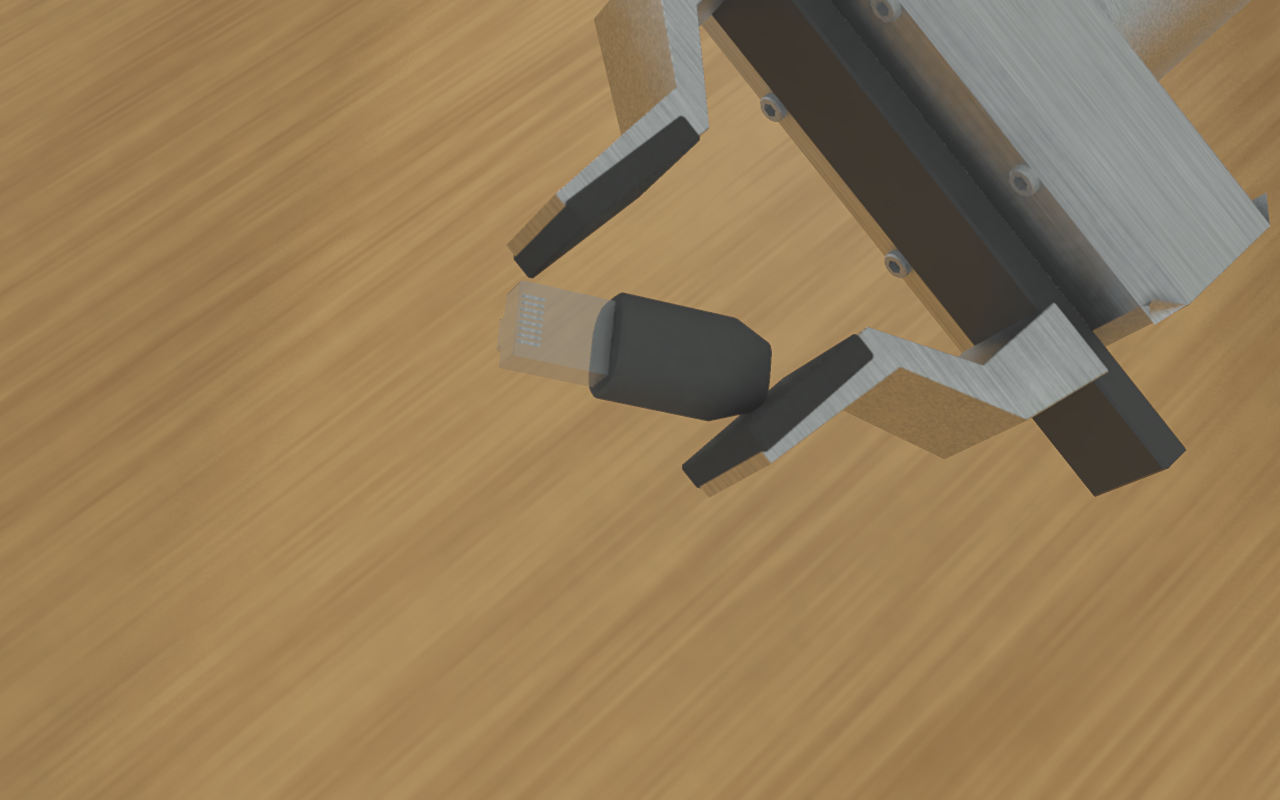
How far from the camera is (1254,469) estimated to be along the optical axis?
1.381 feet

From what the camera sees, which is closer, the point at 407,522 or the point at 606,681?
the point at 606,681

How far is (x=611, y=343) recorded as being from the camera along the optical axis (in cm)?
30.6

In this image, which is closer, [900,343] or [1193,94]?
[900,343]

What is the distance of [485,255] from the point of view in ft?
1.546

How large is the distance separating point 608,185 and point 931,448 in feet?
0.243

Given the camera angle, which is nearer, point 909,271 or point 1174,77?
point 909,271

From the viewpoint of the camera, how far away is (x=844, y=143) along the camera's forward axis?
1.111 feet

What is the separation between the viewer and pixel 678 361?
0.306 meters

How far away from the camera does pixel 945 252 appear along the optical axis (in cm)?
33.7

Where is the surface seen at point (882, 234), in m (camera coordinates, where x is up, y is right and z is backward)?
(0.028, 0.041, -0.356)

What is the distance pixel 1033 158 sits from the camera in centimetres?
31.9

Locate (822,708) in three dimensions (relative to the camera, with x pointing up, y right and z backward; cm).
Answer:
(-5.7, 3.3, -38.4)

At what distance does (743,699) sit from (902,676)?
30 millimetres

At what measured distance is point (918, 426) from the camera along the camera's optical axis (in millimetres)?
332

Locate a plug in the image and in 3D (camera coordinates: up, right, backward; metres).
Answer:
[636, 351], at (0.007, -0.001, -0.304)

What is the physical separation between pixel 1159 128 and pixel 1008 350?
0.043 metres

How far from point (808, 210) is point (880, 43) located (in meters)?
0.152
